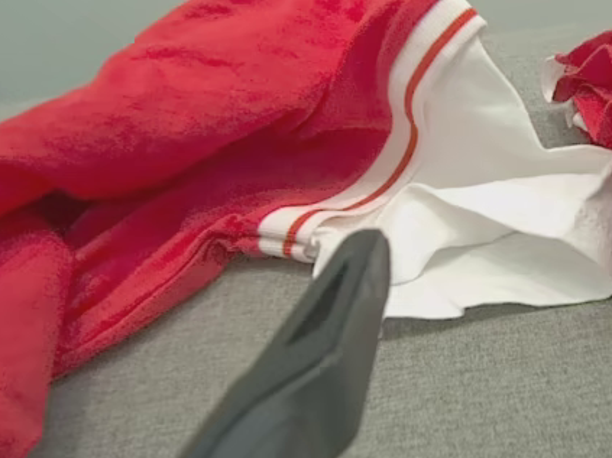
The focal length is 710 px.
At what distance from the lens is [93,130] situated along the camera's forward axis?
256 millimetres

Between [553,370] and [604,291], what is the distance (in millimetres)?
35

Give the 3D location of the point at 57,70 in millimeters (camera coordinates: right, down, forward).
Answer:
(-264, -176, 867)

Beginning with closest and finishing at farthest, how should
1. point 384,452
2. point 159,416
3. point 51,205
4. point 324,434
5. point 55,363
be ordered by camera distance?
point 324,434 < point 384,452 < point 159,416 < point 55,363 < point 51,205

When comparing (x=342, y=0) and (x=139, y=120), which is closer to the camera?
(x=139, y=120)

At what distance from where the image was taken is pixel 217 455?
7.5 cm

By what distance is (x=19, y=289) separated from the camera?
24.0 cm

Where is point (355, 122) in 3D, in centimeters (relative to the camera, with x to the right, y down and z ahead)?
(1.9, -4.1, 28.1)

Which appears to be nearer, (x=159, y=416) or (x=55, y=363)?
(x=159, y=416)

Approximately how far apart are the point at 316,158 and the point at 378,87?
0.132 ft

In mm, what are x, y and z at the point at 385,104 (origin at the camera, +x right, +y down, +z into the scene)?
(29, -46, 268)

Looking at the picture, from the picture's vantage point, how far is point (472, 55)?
0.234 meters

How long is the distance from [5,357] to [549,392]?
15.0 cm

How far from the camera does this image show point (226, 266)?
0.923 feet

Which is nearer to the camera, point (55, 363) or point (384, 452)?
point (384, 452)

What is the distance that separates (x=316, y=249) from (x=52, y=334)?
0.272 ft

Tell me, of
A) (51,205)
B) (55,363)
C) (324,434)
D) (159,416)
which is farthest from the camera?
(51,205)

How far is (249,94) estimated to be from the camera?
0.264m

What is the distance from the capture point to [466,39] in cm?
23.3

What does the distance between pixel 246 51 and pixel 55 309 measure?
4.16 inches

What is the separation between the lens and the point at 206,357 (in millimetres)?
247

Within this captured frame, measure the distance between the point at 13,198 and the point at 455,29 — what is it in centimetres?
15.3

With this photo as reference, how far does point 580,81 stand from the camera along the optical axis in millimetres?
257
